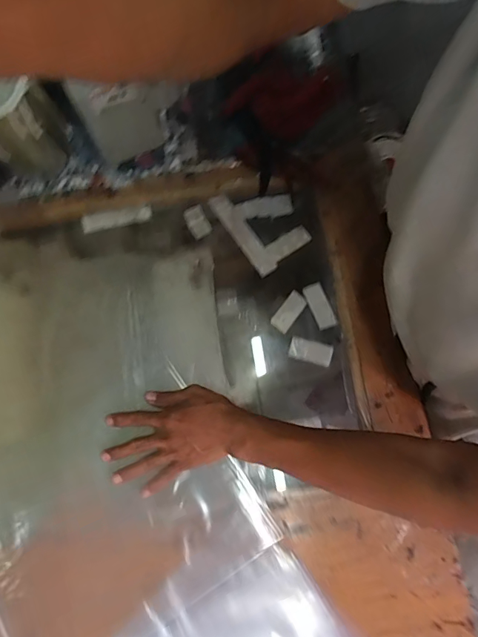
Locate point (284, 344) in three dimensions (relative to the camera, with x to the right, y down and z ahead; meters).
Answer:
(0.062, 0.035, 0.586)

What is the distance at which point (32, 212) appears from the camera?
0.637 m

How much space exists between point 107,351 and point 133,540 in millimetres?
243

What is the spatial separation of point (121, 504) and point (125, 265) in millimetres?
321

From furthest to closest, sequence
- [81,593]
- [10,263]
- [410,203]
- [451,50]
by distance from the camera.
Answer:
[10,263] → [81,593] → [410,203] → [451,50]

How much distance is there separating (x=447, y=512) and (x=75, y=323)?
0.486 metres

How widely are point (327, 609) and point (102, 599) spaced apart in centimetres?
27.3

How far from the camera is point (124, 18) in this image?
234 millimetres

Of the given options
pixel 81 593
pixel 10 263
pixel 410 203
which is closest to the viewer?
pixel 410 203

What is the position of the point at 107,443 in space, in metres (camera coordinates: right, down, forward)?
(-0.174, 0.165, 0.560)

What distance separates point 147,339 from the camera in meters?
0.585

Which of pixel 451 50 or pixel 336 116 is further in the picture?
pixel 336 116

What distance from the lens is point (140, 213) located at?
637 millimetres

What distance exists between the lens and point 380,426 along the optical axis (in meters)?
0.554

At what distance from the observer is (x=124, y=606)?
1.668 feet

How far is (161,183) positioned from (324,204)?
24.3cm

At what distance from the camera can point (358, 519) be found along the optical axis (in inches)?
20.37

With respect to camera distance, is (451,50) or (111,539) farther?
(111,539)

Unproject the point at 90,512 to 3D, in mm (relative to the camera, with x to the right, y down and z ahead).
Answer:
(-189, 246, 534)

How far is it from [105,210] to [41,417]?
308mm

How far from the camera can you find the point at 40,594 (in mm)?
509

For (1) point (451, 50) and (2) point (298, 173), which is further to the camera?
(2) point (298, 173)

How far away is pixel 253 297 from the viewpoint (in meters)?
0.602
